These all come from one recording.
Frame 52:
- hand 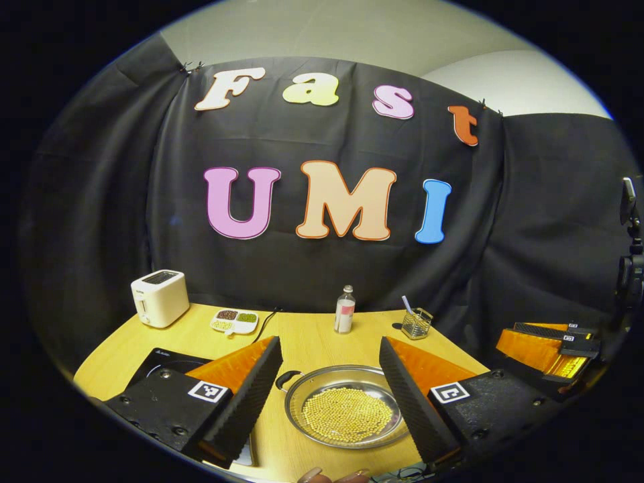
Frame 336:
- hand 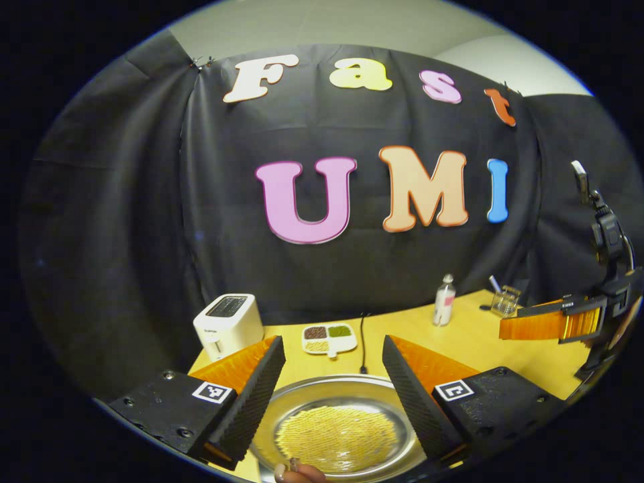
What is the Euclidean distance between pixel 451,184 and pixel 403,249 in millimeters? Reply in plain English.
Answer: Going straight from pixel 451,184 to pixel 403,249 covers 316 mm.
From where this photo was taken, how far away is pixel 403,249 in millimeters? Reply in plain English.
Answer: The camera depth at pixel 403,249 is 675 mm.
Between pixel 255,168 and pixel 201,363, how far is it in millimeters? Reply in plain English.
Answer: In the real scene, pixel 201,363 and pixel 255,168 are separated by 689 mm, point to point.
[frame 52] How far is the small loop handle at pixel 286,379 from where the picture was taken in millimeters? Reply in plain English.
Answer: The distance between the lens and the small loop handle at pixel 286,379 is 392 mm.
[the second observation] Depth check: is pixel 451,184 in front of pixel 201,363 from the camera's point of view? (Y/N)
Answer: N.
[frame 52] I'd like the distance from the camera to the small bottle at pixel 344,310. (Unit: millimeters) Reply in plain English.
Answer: As far as I can tell, the small bottle at pixel 344,310 is 637 mm from the camera.
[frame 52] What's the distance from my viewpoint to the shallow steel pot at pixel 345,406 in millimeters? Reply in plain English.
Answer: Along the camera's viewing axis, the shallow steel pot at pixel 345,406 is 299 mm out.
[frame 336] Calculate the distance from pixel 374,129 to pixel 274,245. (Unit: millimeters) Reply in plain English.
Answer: The direct distance between pixel 374,129 and pixel 274,245 works out to 540 mm.
